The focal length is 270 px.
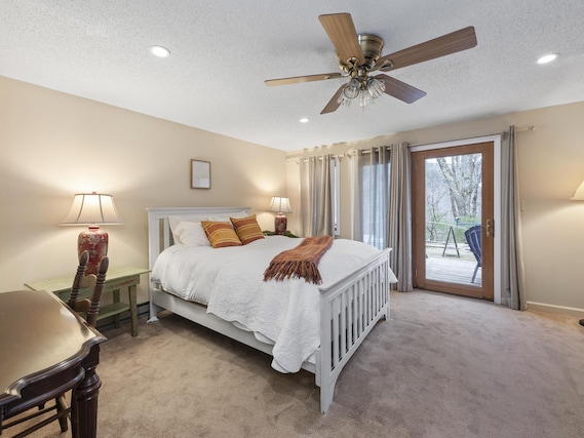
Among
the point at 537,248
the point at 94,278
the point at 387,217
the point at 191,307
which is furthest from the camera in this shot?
the point at 387,217

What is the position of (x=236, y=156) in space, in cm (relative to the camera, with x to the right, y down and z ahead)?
(-90, -102, 432)

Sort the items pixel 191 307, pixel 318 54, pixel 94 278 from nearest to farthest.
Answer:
pixel 94 278 → pixel 318 54 → pixel 191 307

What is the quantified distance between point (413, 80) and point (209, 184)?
9.28 ft

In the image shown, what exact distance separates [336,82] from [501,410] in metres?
2.68

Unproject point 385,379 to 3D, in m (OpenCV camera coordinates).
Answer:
(0.67, 1.16, 1.95)

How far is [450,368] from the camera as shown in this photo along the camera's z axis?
2069mm

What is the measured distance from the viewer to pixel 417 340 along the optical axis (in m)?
2.51

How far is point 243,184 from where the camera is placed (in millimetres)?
4461

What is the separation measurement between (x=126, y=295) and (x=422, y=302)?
3.60 meters

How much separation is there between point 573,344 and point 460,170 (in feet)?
7.22

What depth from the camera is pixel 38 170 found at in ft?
7.92

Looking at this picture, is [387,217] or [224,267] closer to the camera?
[224,267]

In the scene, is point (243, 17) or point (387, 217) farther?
point (387, 217)

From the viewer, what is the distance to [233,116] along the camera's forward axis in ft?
10.8

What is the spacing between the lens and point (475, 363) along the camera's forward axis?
2.13m

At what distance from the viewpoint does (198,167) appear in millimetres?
3731

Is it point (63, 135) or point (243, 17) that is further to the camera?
point (63, 135)

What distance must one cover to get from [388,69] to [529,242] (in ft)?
9.87

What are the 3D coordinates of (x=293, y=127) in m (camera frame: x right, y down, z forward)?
(0.01, -1.30, 3.79)

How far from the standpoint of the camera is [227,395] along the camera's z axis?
5.90 ft

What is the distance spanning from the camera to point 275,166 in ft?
16.8

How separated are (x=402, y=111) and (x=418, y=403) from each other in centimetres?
291
